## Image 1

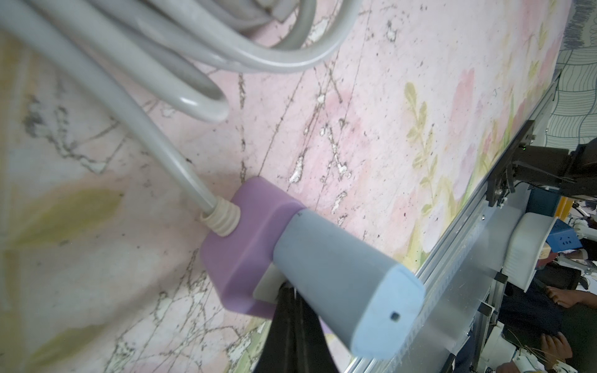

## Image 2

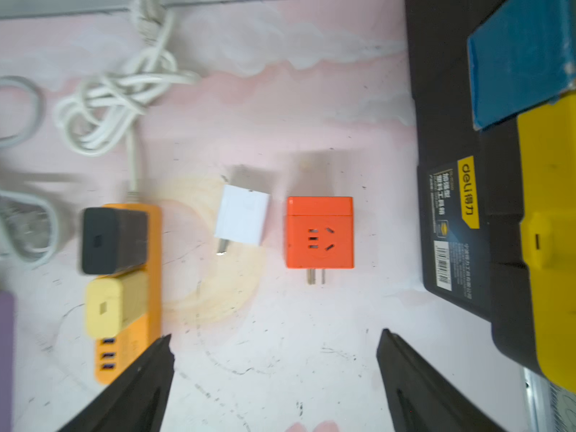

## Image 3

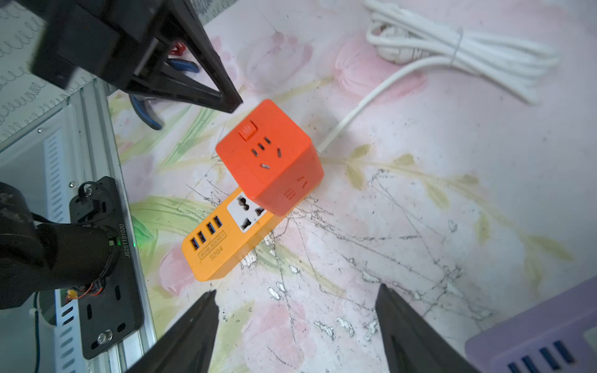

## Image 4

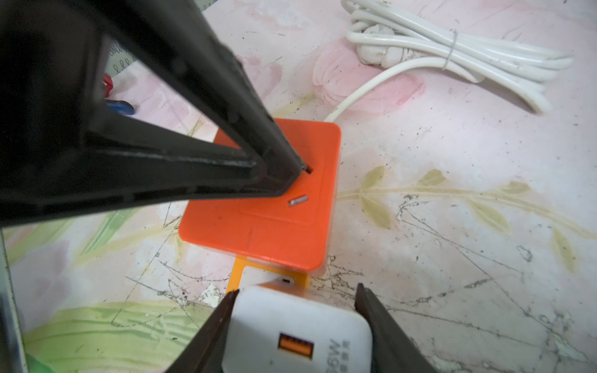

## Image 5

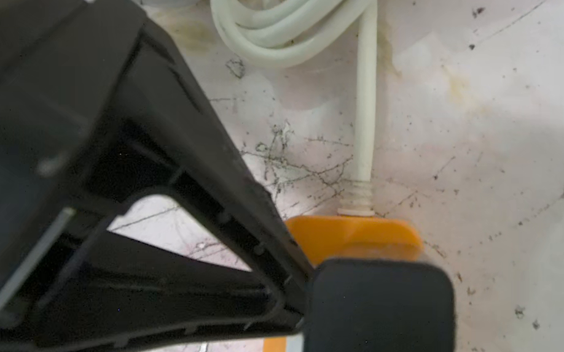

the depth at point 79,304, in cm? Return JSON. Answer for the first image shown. {"value_cm": 7.8}
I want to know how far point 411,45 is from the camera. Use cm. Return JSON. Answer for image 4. {"value_cm": 19.4}
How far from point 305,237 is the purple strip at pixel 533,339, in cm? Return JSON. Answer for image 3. {"value_cm": 17.5}
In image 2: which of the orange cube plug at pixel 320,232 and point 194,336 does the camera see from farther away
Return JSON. {"value": "point 194,336"}
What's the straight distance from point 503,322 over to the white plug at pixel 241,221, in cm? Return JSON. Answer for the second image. {"value_cm": 21.0}
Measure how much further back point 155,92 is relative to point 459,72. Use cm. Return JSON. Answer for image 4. {"value_cm": 6.5}
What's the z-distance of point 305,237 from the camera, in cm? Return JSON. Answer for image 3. {"value_cm": 22.3}
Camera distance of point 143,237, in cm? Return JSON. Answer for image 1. {"value_cm": 8.5}
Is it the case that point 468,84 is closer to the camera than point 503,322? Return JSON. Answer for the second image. {"value": false}
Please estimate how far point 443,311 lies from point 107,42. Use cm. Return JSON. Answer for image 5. {"value_cm": 7.8}
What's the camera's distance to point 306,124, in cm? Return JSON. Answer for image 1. {"value_cm": 11.7}
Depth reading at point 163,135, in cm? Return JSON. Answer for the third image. {"value_cm": 30.9}
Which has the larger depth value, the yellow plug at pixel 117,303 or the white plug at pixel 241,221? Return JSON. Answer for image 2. {"value": "white plug"}
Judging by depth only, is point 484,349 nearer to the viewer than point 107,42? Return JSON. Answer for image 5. {"value": false}
